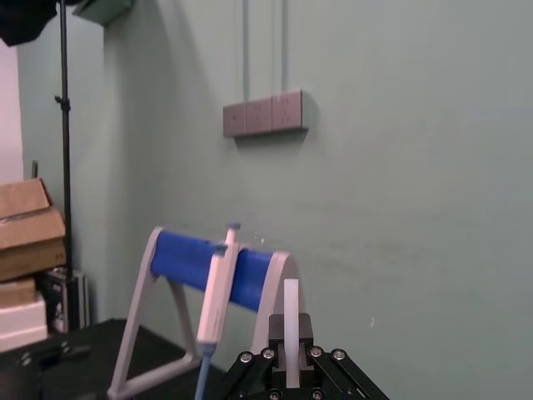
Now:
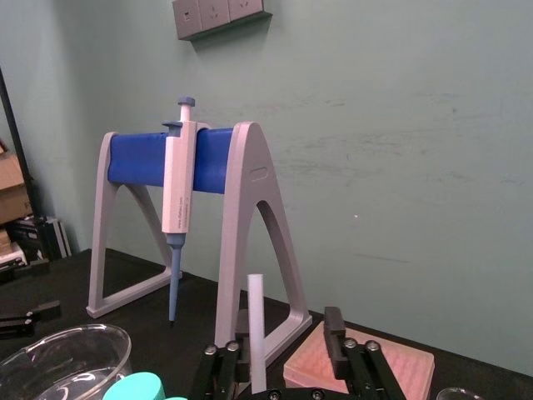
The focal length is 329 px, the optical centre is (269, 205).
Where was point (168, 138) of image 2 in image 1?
[214, 257]
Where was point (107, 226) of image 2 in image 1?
[142, 312]
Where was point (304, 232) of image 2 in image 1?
[321, 327]
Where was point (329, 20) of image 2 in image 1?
[358, 140]
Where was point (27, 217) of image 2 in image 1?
[55, 269]
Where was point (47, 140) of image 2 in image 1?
[89, 200]
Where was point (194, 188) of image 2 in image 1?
[230, 300]
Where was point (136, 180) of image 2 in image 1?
[176, 276]
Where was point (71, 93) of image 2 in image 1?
[119, 164]
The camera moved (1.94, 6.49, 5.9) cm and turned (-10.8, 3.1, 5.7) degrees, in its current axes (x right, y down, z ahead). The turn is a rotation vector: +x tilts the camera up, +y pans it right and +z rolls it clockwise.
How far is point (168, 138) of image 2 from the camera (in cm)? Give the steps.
Match in image 1: (214, 257)
Lens distortion: small
Without the rotation = (214, 257) rotated by (10.8, -3.1, -5.7) degrees = (199, 201)
Shift in y = 201 - 138 = 63 px
Pixels from centre = 201 - 205 = -4 px
Depth = (focal length · move down - pixels from centre · move ahead) / shift = (329 · 6.49 - (-4) · 5.9) / 63 = (2135.21 - (-23.6)) / 63 = 2158.81 / 63 = 34.3 cm
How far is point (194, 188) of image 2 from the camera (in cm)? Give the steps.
Match in image 1: (230, 300)
Lens distortion: small
Without the rotation = (230, 300) rotated by (10.8, -3.1, -5.7) degrees = (220, 240)
Shift in y = 240 - 188 = 52 px
Pixels from centre = 240 - 205 = 35 px
Depth = (focal length · move down - pixels from centre · move ahead) / shift = (329 · 6.49 - 35 · 5.9) / 52 = (2135.21 - 206.5) / 52 = 1928.71 / 52 = 37.1 cm
